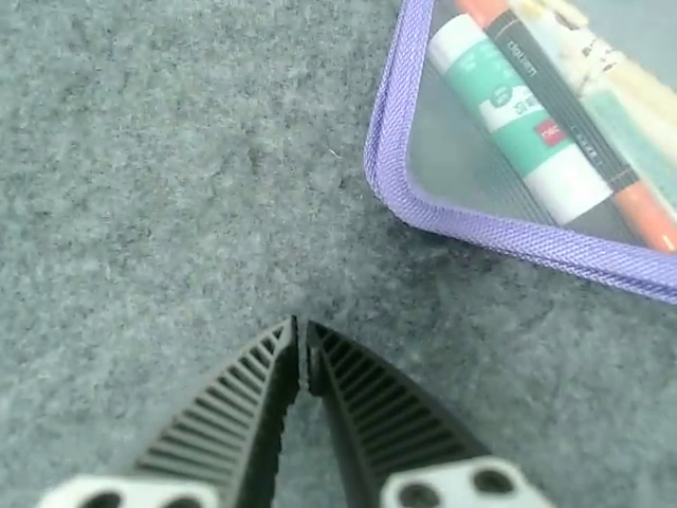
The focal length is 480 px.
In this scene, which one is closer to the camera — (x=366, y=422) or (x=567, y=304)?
(x=366, y=422)

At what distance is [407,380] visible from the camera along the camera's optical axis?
0.104 m

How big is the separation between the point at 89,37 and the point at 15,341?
0.372ft

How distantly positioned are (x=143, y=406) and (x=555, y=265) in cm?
14.0

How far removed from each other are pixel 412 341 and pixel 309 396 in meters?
0.038

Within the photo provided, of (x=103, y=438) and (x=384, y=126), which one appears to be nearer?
(x=103, y=438)

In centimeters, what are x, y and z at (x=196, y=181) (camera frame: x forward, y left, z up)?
(16.7, 4.9, 2.5)

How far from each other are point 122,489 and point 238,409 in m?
0.027

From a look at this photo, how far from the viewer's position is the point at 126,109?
0.568 ft

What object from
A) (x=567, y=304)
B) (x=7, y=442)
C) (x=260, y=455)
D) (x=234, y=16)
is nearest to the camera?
(x=260, y=455)

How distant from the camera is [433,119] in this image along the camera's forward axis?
0.597 ft

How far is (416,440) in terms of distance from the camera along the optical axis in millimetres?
86

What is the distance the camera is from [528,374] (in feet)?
0.517

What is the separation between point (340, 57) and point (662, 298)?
14.5 centimetres

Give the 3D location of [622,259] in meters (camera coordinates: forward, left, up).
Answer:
(0.153, -0.091, -0.002)

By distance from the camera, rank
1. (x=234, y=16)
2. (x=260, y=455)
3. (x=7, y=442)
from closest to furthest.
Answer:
(x=260, y=455) < (x=7, y=442) < (x=234, y=16)

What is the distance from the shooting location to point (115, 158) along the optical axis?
0.550ft

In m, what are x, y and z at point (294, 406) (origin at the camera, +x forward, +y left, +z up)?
(0.148, 0.013, -0.047)

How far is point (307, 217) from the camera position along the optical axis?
6.57 inches

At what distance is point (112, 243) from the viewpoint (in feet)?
0.521

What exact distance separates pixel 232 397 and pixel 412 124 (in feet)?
0.406

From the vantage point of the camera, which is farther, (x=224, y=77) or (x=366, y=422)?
(x=224, y=77)

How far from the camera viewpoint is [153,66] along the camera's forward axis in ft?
0.588
